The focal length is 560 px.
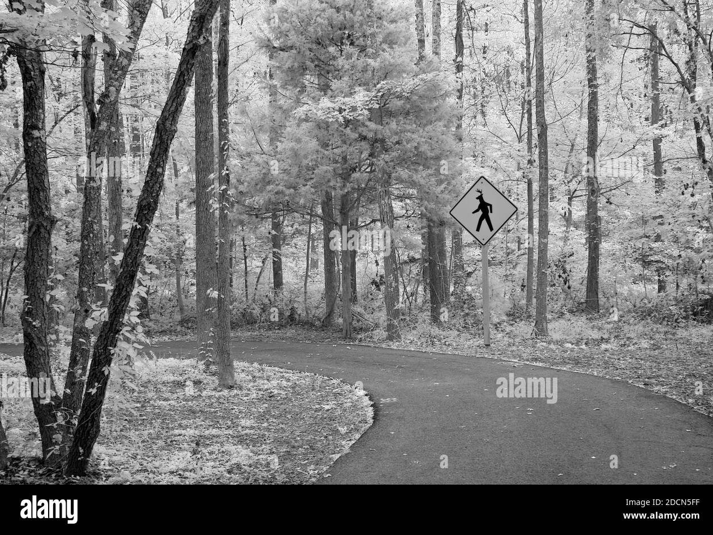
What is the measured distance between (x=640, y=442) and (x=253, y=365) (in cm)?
887

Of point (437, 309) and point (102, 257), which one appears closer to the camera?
point (102, 257)

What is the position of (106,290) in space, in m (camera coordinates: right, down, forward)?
(-3.92, 0.36, 8.85)

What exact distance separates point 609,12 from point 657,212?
22.8ft

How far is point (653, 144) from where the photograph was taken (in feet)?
76.0

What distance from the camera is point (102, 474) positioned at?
5707 millimetres

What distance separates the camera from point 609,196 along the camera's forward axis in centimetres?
2337

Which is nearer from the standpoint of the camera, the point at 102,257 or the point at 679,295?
the point at 102,257

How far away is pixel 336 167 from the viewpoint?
16.7 metres

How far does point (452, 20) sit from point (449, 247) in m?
10.00

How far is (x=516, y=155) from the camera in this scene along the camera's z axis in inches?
867

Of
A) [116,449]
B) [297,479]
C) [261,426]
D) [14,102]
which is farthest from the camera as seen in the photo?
[14,102]

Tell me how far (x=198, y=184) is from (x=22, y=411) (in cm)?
554

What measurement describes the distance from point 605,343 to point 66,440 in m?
13.3

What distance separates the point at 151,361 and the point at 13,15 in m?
9.41

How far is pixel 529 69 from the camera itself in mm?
19651

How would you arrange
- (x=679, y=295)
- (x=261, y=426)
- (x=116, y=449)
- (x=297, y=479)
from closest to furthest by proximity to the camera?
(x=297, y=479)
(x=116, y=449)
(x=261, y=426)
(x=679, y=295)

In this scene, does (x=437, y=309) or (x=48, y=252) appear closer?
(x=48, y=252)

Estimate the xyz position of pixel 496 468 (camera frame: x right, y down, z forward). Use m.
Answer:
(1.42, 2.03, 5.69)

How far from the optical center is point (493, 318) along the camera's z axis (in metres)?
19.5

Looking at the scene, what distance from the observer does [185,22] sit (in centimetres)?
2165

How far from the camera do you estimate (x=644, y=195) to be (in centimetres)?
1989

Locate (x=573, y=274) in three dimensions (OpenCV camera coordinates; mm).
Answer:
(9289, 291, 24038)
